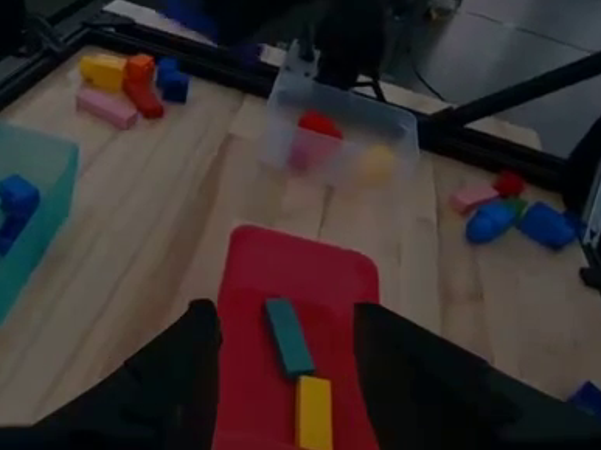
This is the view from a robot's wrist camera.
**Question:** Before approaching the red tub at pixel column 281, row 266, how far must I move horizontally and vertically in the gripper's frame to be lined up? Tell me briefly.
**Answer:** It's 2.0 cm to the right and 11.7 cm down.

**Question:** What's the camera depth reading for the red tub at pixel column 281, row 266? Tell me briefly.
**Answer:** Around 44.4 cm.

